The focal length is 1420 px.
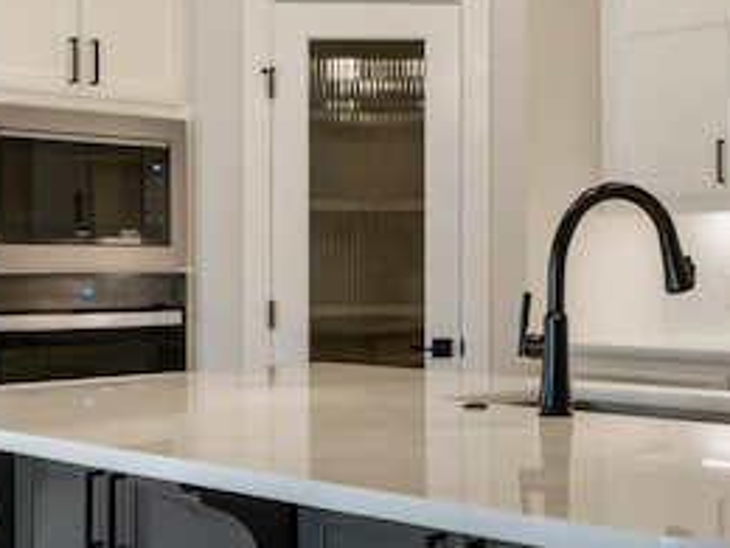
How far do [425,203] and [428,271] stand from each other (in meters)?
0.23

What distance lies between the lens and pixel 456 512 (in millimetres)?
1584

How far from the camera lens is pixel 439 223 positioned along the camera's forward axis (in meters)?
4.74

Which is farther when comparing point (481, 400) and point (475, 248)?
point (475, 248)

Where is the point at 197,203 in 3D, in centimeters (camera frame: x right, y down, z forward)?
(-56, -24, 486)

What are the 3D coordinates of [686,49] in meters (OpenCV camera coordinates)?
(1.04, -0.73, 4.53)

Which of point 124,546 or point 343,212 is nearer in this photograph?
point 124,546

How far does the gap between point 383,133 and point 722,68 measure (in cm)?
114

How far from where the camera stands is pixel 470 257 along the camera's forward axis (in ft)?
15.4

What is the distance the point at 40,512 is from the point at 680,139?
2.60 metres

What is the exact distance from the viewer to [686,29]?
453 centimetres

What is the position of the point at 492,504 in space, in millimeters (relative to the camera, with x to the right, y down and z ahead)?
(143, 257, 1581)

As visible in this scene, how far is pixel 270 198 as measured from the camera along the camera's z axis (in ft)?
15.7

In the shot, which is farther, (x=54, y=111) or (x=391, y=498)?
(x=54, y=111)

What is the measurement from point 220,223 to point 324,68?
63 centimetres

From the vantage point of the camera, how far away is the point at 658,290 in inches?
203

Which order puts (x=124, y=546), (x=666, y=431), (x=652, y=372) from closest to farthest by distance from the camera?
(x=666, y=431) < (x=124, y=546) < (x=652, y=372)

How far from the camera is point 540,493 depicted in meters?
1.64

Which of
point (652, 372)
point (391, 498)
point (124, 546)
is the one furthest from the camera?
point (652, 372)

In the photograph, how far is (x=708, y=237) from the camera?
495 cm

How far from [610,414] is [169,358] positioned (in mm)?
2483

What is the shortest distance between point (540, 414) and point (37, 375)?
2.44 metres

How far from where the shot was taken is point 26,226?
4478 millimetres
